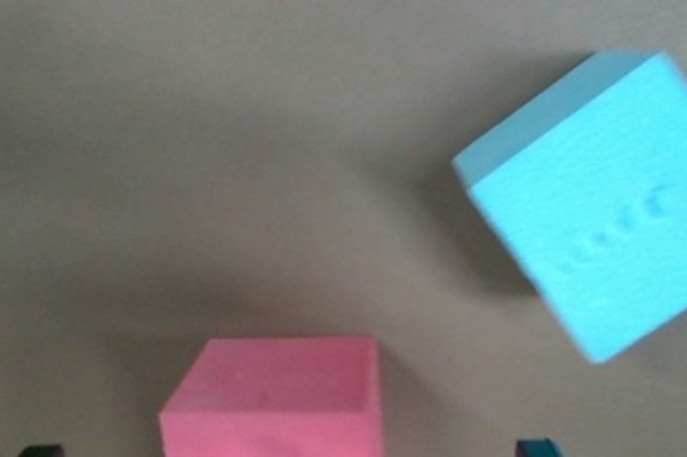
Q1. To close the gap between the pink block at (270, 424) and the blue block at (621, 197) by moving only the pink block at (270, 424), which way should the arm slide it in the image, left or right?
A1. Right.

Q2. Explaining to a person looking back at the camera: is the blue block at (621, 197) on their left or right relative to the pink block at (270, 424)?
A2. Left.

